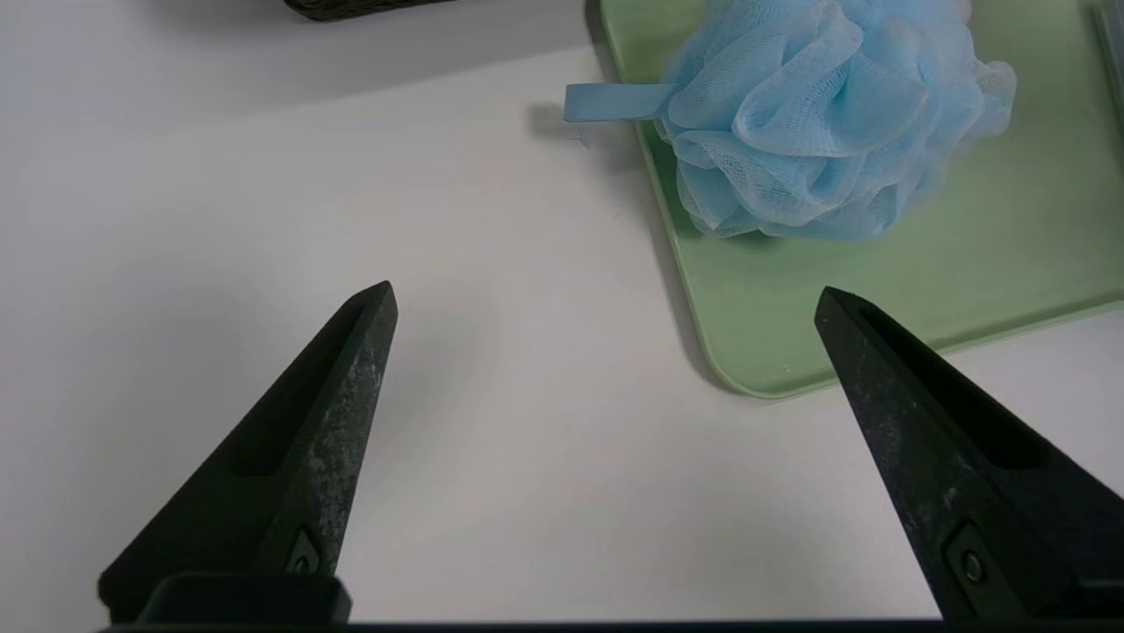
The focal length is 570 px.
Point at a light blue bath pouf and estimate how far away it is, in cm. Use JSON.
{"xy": [817, 115], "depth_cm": 22.0}
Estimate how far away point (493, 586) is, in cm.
27.5
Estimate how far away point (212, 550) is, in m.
0.064
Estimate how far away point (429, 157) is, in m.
0.317
